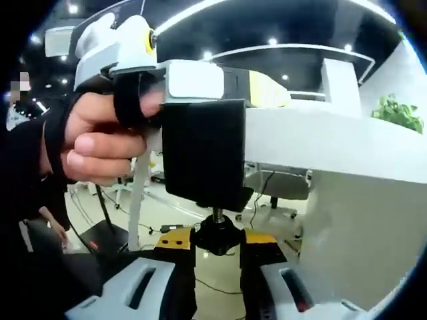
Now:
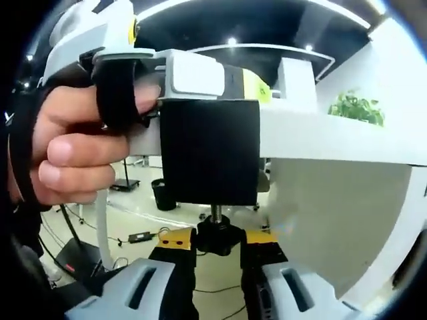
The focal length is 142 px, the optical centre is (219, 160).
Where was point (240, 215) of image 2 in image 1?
[275, 221]
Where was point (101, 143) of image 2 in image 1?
[119, 140]
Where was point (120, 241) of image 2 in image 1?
[151, 229]
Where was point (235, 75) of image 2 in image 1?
[240, 77]
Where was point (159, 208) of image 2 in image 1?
[197, 204]
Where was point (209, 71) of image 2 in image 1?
[207, 76]
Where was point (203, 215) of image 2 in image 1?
[238, 216]
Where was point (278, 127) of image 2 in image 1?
[271, 128]
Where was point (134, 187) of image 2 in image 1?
hidden
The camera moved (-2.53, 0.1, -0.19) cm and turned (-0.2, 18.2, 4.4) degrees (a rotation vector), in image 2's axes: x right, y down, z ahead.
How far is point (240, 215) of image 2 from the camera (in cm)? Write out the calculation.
Same point in image 1: (275, 221)
Lens distortion: too large to triangulate
Depth: about 118.9 cm
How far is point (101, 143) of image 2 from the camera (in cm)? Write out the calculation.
Same point in image 1: (119, 140)
Lens distortion: too large to triangulate
Depth: about 5.7 cm
